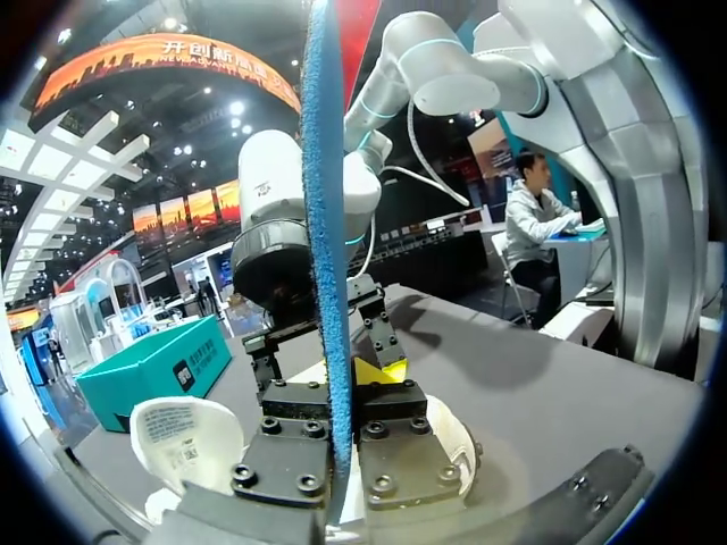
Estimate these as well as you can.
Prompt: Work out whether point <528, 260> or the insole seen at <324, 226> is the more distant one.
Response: point <528, 260>

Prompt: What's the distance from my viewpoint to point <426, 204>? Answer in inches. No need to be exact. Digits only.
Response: 101

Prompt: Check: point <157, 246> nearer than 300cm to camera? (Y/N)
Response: N

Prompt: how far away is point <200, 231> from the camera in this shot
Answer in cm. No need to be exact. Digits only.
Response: 542

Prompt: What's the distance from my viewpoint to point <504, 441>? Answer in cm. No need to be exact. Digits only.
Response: 15

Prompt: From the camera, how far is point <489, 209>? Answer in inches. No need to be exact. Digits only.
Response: 183

